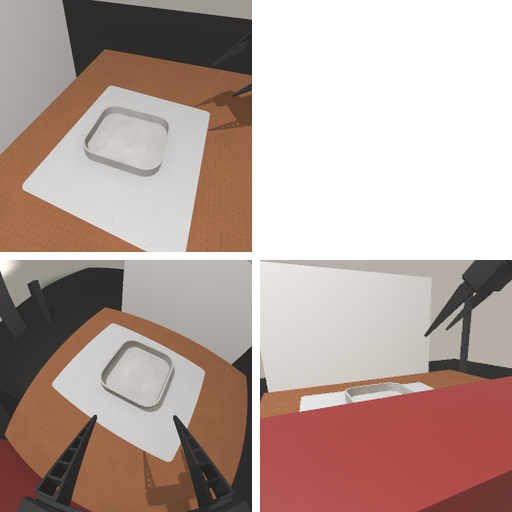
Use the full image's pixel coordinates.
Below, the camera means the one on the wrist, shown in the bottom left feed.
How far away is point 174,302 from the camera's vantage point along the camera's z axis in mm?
549

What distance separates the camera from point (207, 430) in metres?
0.331

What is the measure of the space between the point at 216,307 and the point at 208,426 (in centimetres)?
60.2

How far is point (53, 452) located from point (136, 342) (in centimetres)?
46.7

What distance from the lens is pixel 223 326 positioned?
1.590 feet

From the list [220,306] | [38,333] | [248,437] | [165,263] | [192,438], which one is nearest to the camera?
[192,438]

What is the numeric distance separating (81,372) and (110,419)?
19.1 centimetres

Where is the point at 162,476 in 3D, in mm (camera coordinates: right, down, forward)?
(101, 261, 276)

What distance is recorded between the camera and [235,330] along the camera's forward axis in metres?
0.449

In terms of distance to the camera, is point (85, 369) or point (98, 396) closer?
point (98, 396)

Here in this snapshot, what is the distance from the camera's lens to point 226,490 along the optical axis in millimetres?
40

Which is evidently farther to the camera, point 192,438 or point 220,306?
point 220,306

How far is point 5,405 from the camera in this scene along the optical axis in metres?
1.062

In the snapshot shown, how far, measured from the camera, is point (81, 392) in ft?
1.230

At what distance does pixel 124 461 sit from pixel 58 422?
0.228 meters

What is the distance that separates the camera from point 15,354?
1.390 meters

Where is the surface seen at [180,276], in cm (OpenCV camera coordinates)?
(25.9, -55.9, 39.7)
